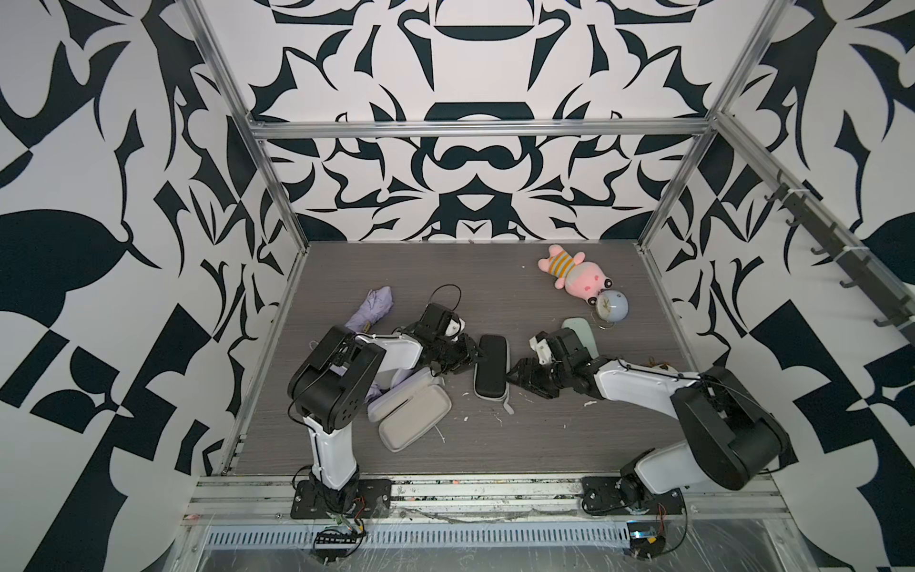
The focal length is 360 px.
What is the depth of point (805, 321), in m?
0.70
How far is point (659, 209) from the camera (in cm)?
115.1
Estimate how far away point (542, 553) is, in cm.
69.5
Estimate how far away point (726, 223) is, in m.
0.91
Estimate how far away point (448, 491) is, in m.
0.77
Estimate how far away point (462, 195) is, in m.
1.13
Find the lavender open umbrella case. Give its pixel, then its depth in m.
(422, 411), 0.858 m
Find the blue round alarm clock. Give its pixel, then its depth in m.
(612, 306), 0.974 m
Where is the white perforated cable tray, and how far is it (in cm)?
(499, 535), 71.4 cm
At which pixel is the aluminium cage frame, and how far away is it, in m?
(716, 123), 0.906 m
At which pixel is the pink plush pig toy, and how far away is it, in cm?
(585, 280), 104.8 cm
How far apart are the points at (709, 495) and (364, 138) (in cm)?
118.2
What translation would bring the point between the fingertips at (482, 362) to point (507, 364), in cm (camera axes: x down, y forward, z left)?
0.4, -0.8, -6.1
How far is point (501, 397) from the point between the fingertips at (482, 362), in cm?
10.3
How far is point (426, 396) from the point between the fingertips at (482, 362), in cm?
16.5
